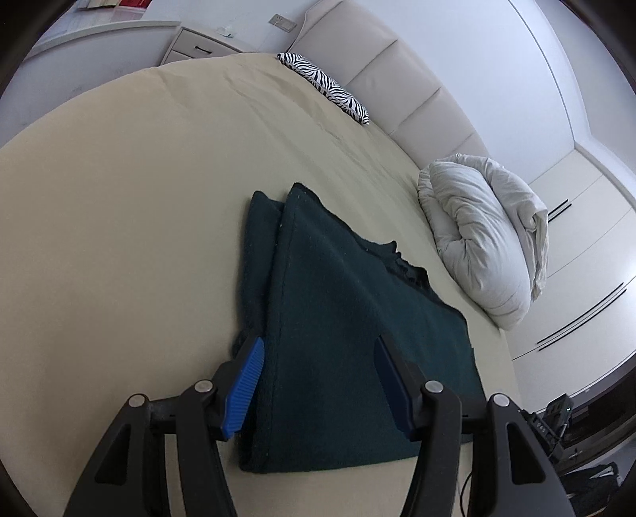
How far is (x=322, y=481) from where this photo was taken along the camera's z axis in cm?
12.3

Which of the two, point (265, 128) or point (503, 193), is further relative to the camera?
point (503, 193)

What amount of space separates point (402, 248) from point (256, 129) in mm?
329

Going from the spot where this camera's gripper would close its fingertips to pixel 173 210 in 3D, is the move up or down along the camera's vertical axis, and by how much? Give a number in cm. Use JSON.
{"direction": "up", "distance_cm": 8.2}

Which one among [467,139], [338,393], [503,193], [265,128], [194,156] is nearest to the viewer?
[338,393]

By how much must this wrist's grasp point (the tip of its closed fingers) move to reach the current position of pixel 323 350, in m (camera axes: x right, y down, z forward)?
(0.004, 0.022, 0.044)

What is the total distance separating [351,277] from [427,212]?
775mm

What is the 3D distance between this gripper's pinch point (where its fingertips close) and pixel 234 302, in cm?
6.4

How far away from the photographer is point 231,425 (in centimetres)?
6.5

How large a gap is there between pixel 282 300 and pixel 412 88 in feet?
5.559

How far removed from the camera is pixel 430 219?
0.819m

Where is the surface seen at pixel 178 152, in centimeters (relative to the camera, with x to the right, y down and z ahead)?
(-13.1, -11.4, 17.9)

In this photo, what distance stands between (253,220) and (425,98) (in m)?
1.688

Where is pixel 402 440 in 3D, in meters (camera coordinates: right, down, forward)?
(0.081, 0.159, 0.184)

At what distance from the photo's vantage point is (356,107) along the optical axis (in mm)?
1023

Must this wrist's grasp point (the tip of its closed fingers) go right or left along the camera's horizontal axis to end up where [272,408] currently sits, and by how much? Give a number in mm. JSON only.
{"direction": "left", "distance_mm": 28}

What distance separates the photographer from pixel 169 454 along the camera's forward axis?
0.257ft

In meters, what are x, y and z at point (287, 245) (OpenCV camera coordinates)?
(-0.025, -0.024, 0.201)

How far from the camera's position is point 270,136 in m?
0.316

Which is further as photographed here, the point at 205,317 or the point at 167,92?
the point at 167,92

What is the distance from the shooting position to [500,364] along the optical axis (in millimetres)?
664

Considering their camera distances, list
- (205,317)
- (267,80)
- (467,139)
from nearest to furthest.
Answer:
(205,317), (267,80), (467,139)

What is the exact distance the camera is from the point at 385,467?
0.164 meters

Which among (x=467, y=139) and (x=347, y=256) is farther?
(x=467, y=139)

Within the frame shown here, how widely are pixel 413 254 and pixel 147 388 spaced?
48.9 centimetres

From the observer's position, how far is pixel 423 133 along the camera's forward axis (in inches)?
54.56

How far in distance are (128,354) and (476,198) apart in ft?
2.780
